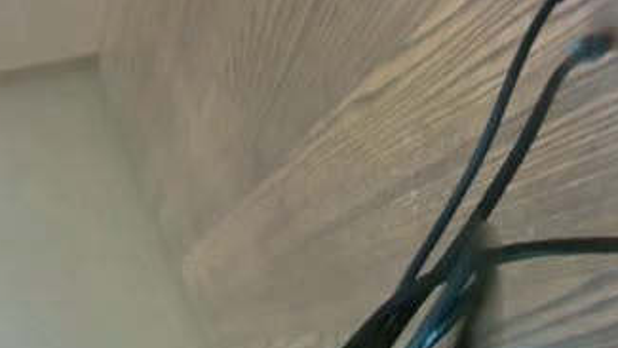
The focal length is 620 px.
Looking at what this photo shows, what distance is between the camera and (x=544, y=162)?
1.038 ft

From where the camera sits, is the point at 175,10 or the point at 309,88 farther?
the point at 175,10

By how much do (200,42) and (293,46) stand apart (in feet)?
0.62

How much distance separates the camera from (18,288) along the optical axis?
0.94 meters

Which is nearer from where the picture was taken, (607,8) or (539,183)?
(607,8)

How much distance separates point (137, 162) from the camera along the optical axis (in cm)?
104.7

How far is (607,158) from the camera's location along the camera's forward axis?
28.5 cm

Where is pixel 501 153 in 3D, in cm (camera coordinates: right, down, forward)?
(10.5, -1.1, 34.0)

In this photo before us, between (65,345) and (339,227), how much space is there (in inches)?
24.87

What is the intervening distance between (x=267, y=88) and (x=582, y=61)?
0.32 metres

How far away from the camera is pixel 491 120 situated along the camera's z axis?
336 millimetres

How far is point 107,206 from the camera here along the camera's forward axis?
1037 mm

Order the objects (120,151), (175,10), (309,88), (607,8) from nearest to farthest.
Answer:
(607,8) → (309,88) → (175,10) → (120,151)

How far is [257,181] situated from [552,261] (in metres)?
0.35

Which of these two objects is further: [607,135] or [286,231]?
[286,231]

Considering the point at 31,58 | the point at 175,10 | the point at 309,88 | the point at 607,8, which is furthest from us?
the point at 31,58

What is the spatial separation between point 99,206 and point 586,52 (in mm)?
896

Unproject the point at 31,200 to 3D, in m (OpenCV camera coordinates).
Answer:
(-0.451, 0.044, 0.992)

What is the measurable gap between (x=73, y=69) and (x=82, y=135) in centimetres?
12.3

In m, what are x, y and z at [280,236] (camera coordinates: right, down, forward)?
(-0.029, 0.064, 0.627)

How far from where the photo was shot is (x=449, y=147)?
373mm

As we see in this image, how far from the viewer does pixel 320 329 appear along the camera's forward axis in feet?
2.01

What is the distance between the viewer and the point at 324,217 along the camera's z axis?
53.4 cm
